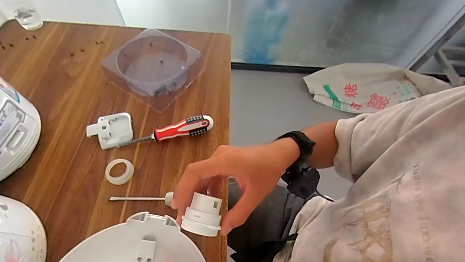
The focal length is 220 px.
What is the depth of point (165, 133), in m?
0.419
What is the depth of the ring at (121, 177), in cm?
40.1
